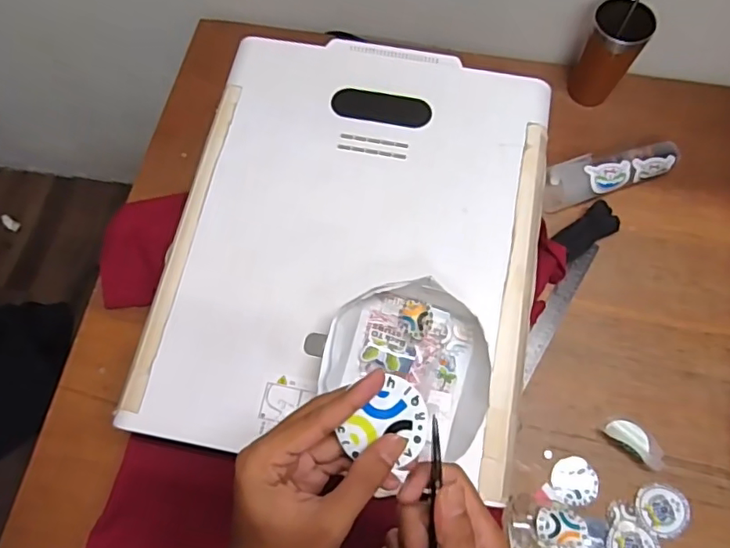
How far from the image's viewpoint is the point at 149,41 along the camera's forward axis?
5.922 feet

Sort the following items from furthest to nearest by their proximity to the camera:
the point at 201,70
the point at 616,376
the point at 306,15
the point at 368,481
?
1. the point at 306,15
2. the point at 201,70
3. the point at 616,376
4. the point at 368,481

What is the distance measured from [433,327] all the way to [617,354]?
0.314 metres

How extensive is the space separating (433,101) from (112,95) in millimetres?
1528

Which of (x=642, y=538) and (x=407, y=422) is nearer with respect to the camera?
(x=407, y=422)

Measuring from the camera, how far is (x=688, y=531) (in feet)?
2.148

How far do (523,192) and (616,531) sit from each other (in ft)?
1.382

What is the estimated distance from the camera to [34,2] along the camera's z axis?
1.610 m

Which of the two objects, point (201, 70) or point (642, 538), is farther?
point (201, 70)

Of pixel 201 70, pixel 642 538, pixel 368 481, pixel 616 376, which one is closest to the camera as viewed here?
pixel 368 481

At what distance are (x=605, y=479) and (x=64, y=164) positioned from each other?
190.2cm

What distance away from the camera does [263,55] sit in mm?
700

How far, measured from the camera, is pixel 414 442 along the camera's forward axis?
33.9 cm

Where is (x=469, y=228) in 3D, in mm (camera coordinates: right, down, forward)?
(117, -51, 617)

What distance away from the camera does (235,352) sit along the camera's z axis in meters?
0.584

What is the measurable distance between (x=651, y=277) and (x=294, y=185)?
515 mm

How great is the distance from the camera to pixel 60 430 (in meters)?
0.698

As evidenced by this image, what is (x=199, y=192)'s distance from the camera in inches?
25.47

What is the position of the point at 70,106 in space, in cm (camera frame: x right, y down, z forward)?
(-96.5, -55.0, 181.7)

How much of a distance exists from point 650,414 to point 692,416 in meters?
0.055

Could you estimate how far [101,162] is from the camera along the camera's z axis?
6.310 feet

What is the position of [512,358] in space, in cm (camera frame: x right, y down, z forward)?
(15.3, 8.7, 57.5)

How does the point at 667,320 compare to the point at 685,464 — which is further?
the point at 667,320
